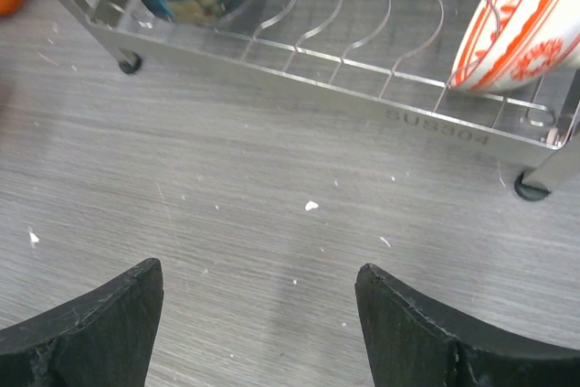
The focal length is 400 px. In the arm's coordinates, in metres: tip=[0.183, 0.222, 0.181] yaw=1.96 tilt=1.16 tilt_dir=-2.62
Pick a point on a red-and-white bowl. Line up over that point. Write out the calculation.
Red-and-white bowl: at (542, 41)
Going straight down, the gripper lands at: (324, 302)
Gap right in the image ≈ 0.129 m
Gap up in the image ≈ 0.116 m
Image right, in the arm's axes = (cos(yaw), sin(yaw)) = (cos(1.96), sin(1.96)) = (-0.379, 0.925)
Image up, in the arm's axes = (-sin(yaw), cos(yaw)) = (-0.925, -0.379)
Move = gap right × image right + gap up × image up = 0.129 × (-0.379, 0.925) + 0.116 × (-0.925, -0.379) = (-0.156, 0.075) m
Goal = tip + move = (0.183, 0.222) + (-0.156, 0.075) = (0.027, 0.297) m
Distance to move = √((-0.156)² + 0.075²) = 0.173 m
Lined up before the move (within 0.02 m)? 0.173 ≥ 0.02, so no
